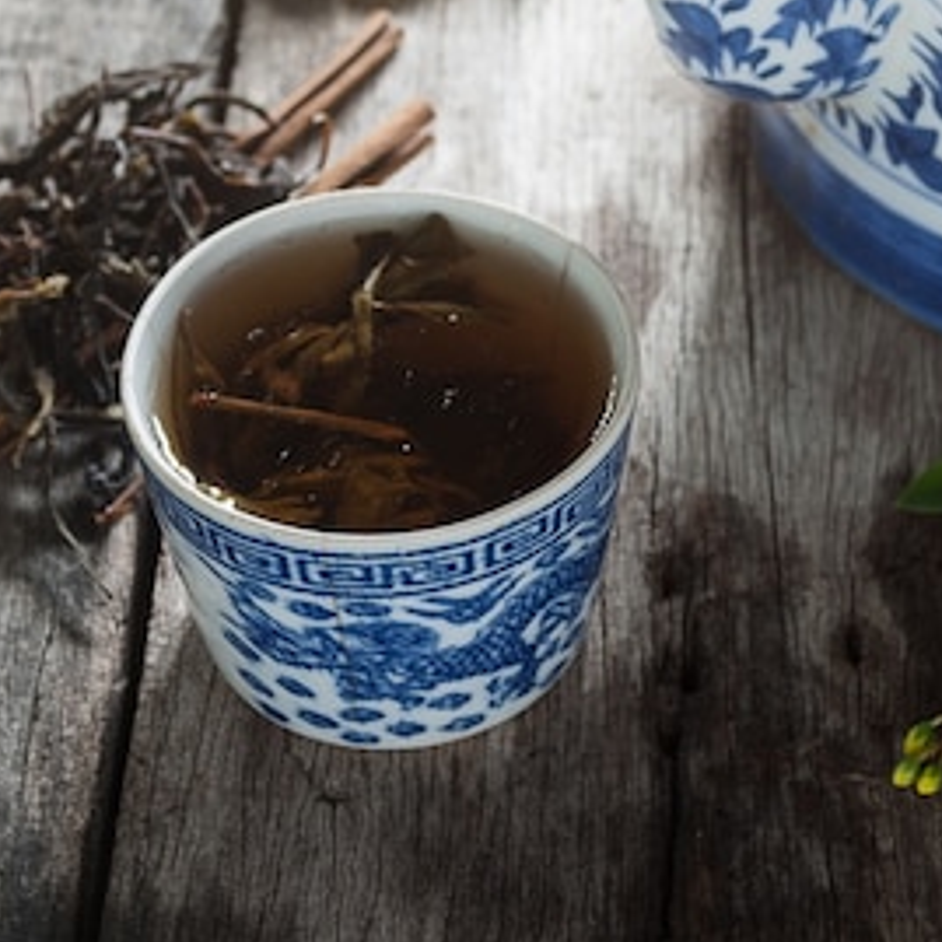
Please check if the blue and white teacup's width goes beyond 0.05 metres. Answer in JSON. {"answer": true}
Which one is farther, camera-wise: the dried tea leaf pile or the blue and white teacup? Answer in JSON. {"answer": "dried tea leaf pile"}
